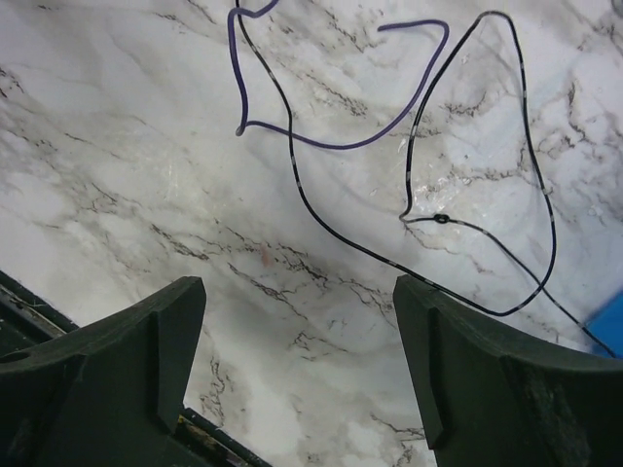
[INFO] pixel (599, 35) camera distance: 168 millimetres
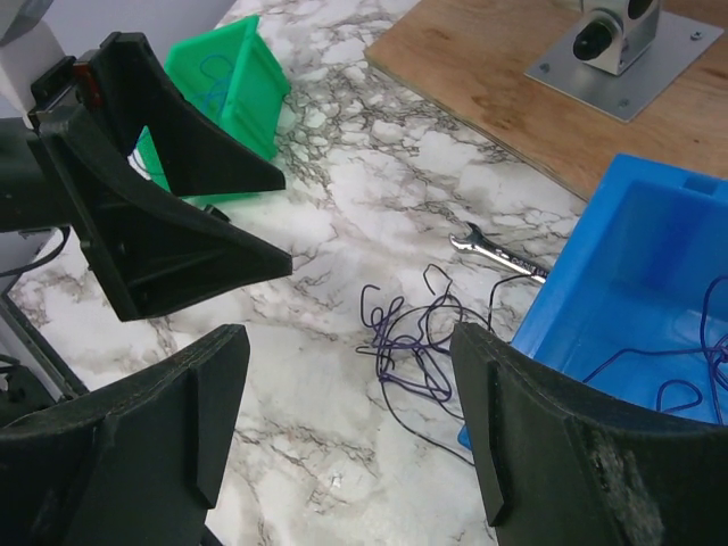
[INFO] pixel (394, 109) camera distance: 440 millimetres
